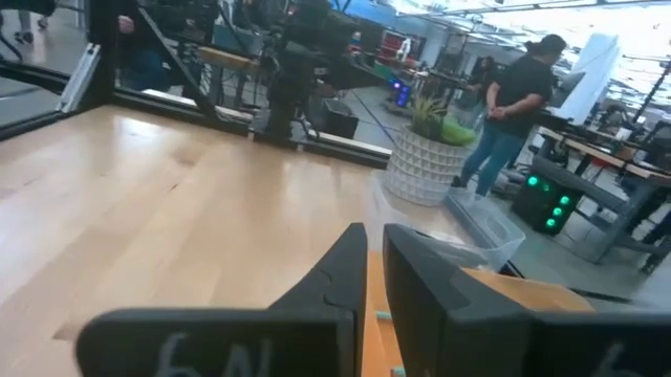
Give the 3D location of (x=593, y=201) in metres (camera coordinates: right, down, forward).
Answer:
(2.148, 0.126, 2.771)

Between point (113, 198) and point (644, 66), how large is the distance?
4.30 m

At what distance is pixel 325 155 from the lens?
2.466ft

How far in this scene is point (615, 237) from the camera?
2.69 metres

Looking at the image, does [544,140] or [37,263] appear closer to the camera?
[37,263]

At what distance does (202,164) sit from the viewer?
1.798ft

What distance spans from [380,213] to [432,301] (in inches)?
19.47

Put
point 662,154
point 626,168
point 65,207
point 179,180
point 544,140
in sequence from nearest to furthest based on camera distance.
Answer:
1. point 65,207
2. point 179,180
3. point 626,168
4. point 662,154
5. point 544,140

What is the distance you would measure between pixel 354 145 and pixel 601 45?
363.4 cm

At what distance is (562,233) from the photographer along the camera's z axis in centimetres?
306.1

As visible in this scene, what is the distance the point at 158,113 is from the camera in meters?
0.71

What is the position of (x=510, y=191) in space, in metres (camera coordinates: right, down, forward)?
(1.754, 0.047, 3.361)

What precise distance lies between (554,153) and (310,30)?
319.1 centimetres

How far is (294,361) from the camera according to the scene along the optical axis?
3.4 cm

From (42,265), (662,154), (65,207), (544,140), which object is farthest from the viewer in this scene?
(544,140)

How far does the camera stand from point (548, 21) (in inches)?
146.53

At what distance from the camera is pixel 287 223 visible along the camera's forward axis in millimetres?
457

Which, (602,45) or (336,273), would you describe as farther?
(602,45)

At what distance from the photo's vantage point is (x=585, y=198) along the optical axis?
297.0cm

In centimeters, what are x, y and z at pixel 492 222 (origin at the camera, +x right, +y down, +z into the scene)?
(23.6, 5.4, 50.4)

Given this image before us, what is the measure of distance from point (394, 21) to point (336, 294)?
4.69m

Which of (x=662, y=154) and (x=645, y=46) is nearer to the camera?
(x=662, y=154)

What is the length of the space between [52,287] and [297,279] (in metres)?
0.21
